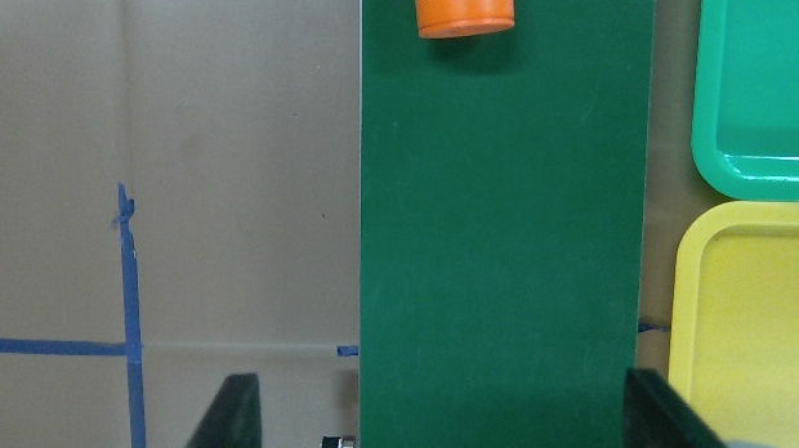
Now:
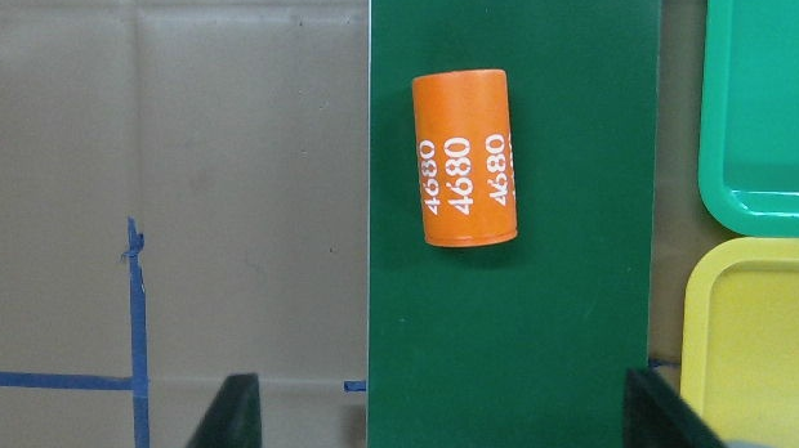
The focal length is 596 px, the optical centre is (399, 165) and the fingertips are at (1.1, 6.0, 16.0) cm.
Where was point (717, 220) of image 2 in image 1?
[708, 184]
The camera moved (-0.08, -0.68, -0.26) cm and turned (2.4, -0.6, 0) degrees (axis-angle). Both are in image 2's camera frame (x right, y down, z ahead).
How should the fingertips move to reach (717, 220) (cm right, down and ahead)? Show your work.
In image 1: (708, 184)
Lens distortion: small
With the camera's turn undone = (708, 184) rotated by (-2.4, 0.6, 0) degrees = (717, 209)
Parallax in y = 209 − 220 = -11 px
Pixels from centre = 209 − 165 = 44 px
Depth = (focal length × move down − pixels from centre × move ahead) / parallax = (596 × (-0.68) − 44 × (-0.26)) / (-11) = (-405.28 − (-11.44)) / (-11) = -393.84 / (-11) = 35.8 cm
Right of the camera = (x − centre x) × depth / focal length = (717 − 399) × 35.8 / 596 = 19.1 cm
Down from the camera = (y − centre y) × depth / focal length = (220 − 165) × 35.8 / 596 = 3.3 cm
Offset = (right, down, depth) − fingertips = (19.1, 3.3, 35.8) − (1.1, 6.0, 16.0) = (18.0, -2.7, 19.8) cm
Between the fingers? no
